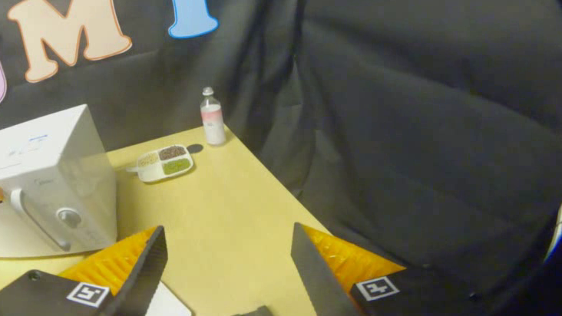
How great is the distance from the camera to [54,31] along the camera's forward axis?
377mm

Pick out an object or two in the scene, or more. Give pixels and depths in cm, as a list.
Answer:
- white food tray (164, 162): 63.3 cm
- small bottle (213, 116): 66.5 cm
- microwave (40, 169): 22.3 cm

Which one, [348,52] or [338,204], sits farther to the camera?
[338,204]

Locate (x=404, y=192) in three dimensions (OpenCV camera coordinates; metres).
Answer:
(0.416, 0.140, 0.741)

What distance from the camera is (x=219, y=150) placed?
70.5 centimetres

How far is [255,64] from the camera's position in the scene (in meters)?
0.81

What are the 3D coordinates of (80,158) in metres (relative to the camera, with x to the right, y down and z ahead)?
(-0.354, 0.013, 0.333)

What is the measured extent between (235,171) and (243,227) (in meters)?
0.20

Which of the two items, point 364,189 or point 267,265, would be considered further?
point 364,189

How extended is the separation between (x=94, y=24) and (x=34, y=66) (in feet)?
0.80

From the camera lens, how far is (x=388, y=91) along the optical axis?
659 mm

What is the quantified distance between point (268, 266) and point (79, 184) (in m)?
0.35

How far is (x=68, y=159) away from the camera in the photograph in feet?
0.91

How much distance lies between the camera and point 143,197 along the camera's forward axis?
52.2 centimetres

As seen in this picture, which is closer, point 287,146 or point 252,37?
point 252,37

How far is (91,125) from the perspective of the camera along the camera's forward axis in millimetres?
450

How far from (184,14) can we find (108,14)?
0.24 metres

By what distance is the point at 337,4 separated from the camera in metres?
0.65
